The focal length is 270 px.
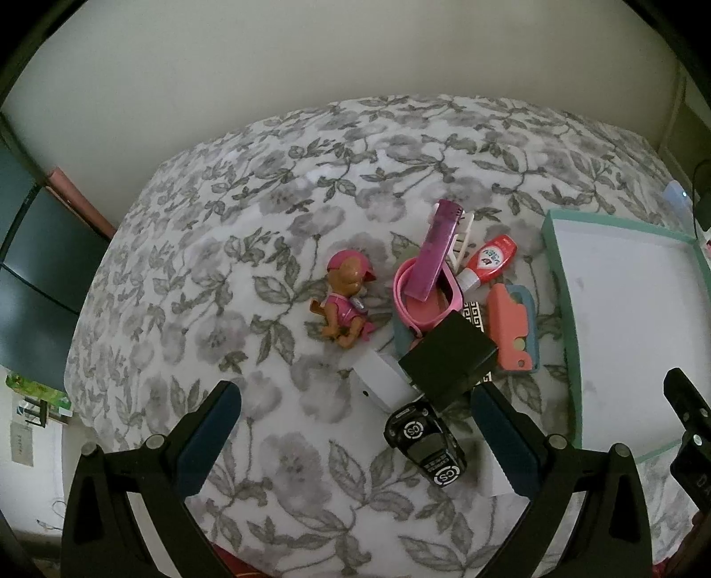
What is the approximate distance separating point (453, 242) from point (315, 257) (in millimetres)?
137

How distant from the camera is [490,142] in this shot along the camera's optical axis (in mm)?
282

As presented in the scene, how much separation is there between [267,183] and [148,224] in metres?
0.32

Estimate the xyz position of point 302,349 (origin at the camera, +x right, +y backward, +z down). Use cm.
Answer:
(-4.6, -23.6, 3.9)

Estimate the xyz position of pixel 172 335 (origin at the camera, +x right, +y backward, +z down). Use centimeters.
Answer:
(-22.7, -28.5, 3.8)

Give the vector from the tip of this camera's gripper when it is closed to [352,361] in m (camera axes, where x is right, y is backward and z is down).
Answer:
(-0.002, -0.091, 0.011)

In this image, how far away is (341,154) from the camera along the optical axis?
13.37 inches

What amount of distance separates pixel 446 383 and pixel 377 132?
14.26 inches

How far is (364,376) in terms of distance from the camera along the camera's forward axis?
0.17 meters

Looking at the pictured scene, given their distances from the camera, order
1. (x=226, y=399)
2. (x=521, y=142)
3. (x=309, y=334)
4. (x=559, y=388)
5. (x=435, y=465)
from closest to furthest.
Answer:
(x=226, y=399) → (x=435, y=465) → (x=559, y=388) → (x=309, y=334) → (x=521, y=142)

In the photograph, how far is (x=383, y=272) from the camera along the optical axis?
0.25 meters

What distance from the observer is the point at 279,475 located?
192 mm

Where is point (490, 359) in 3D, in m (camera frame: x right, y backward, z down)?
(0.080, -0.146, 0.032)

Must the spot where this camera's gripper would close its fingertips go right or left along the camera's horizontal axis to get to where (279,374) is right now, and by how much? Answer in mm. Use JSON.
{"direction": "left", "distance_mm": 67}

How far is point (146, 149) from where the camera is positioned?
56.5cm

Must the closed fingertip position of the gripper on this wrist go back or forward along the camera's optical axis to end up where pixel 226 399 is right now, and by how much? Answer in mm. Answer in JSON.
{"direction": "back", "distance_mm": 36}

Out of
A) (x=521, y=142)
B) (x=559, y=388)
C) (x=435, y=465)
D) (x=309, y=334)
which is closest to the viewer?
(x=435, y=465)

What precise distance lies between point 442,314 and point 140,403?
370 millimetres

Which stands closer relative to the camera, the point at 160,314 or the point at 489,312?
the point at 489,312

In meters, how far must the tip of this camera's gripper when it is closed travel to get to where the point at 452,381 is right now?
0.06

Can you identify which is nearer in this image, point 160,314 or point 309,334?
point 309,334

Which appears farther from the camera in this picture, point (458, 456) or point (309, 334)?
point (309, 334)

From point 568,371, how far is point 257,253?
335mm

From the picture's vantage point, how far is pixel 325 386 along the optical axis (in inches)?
8.57

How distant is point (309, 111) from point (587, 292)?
547 millimetres

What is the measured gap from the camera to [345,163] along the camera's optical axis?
0.33m

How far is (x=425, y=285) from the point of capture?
0.20m
